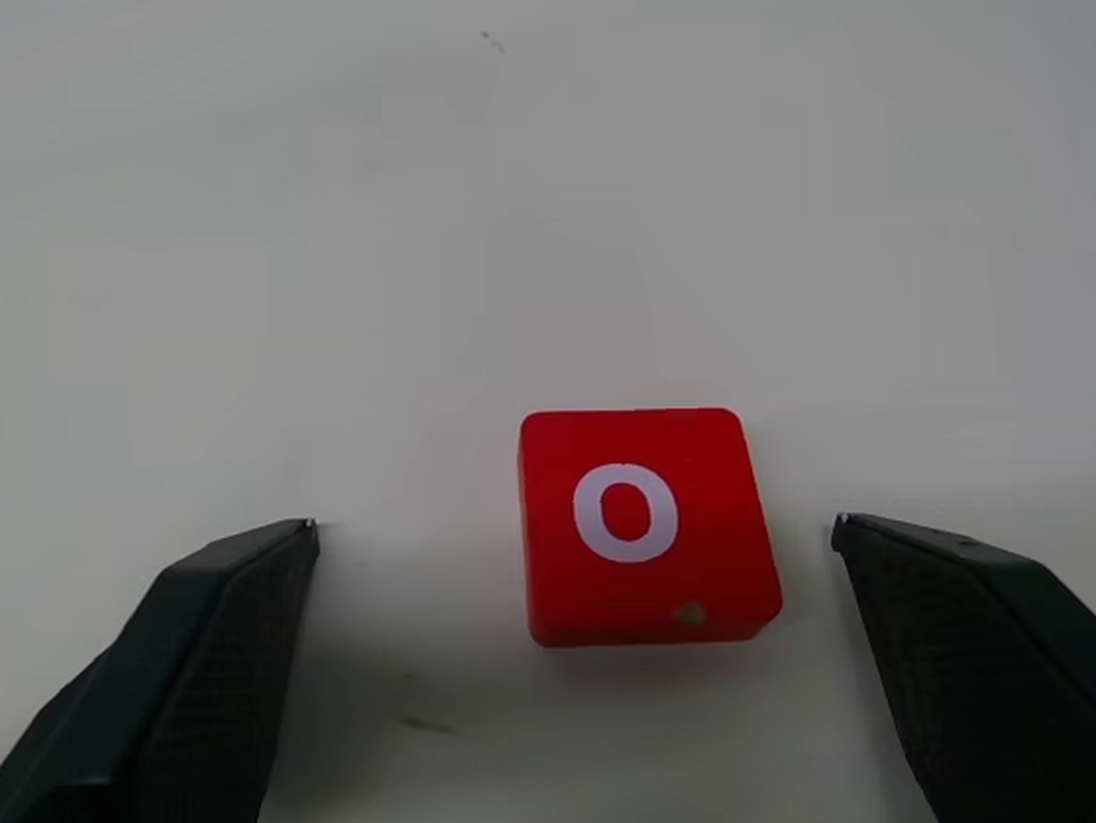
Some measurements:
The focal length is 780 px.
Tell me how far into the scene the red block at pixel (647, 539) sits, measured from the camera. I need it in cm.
9.9 cm
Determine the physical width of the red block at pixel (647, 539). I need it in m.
0.031 m
